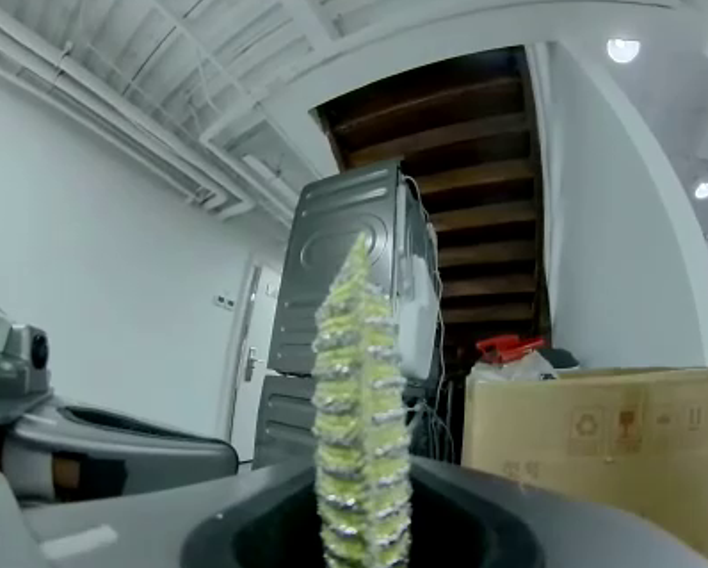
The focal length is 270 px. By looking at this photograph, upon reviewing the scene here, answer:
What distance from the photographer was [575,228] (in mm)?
1208

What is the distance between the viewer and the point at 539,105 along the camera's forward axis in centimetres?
116.6

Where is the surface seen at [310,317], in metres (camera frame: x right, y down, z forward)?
(-0.147, 0.111, 0.890)

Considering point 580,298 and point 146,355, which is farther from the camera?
point 146,355

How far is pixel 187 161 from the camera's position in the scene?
5.899ft

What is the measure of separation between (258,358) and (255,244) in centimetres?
115.8

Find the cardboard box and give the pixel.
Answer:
(614,437)

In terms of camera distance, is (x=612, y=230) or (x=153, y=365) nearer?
(x=612, y=230)

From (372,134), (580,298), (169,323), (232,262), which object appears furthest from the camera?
(232,262)

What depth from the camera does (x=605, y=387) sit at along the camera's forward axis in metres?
0.260

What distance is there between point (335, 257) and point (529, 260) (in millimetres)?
1466

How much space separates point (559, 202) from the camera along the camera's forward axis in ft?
4.719

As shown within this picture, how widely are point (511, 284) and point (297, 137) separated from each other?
71.56 inches

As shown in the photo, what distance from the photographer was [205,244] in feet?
7.412

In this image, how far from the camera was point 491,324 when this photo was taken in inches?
82.28

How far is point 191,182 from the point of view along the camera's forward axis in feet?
6.716

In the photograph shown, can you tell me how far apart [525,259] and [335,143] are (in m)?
1.487

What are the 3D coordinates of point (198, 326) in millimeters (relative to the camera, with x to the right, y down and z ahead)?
(-1321, 332, 2093)

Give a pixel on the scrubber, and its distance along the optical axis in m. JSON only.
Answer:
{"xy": [362, 465], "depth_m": 0.062}
